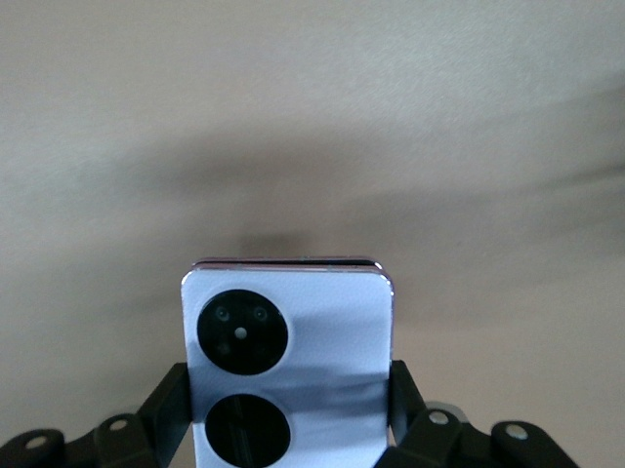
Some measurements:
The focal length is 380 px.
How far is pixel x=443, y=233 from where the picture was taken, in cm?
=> 22.3 centimeters
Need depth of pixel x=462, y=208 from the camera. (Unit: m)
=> 0.218 meters
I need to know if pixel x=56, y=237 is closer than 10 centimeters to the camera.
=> no
